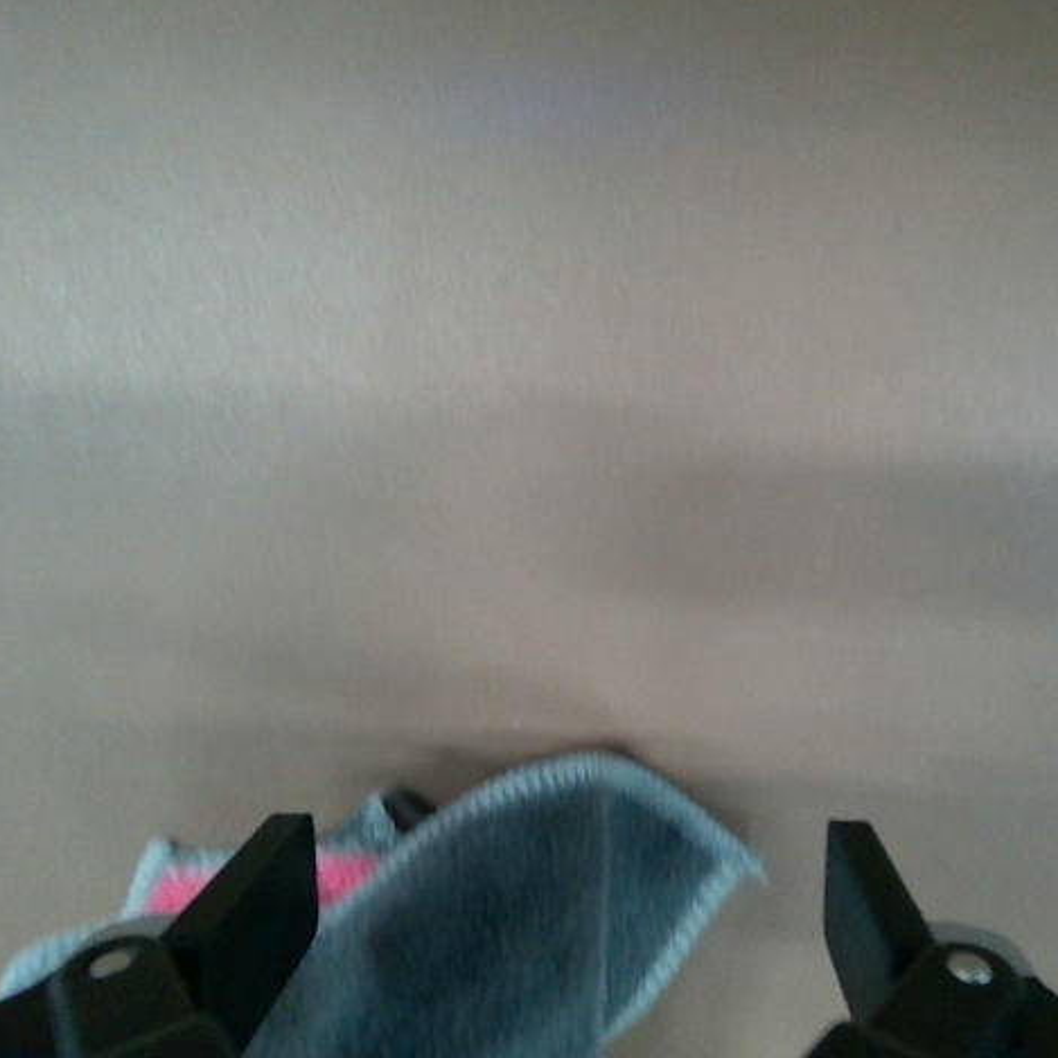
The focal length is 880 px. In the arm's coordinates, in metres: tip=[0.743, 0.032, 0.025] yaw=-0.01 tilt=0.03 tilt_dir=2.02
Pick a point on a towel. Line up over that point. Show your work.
Towel: at (522, 926)
Spot straight below the gripper: (586, 796)
Gap right in the image ≈ -0.013 m
Gap up in the image ≈ -0.023 m
Image right, in the arm's axes = (cos(yaw), sin(yaw)) = (cos(-0.01), sin(-0.01)) = (1.000, -0.010)
Image up, in the arm's axes = (-sin(yaw), cos(yaw)) = (0.010, 1.000)
Move = gap right · image right + gap up · image up = -0.013 · (1.000, -0.010) + (-0.023) · (0.010, 1.000) = (-0.013, -0.023) m
New position = tip + move = (0.743, 0.032) + (-0.013, -0.023) = (0.730, 0.009) m
Distance to move = √((-0.013)² + (-0.023)²) = 0.026 m
Already lined up (within 0.02 m)? 0.026 ≥ 0.02, so no
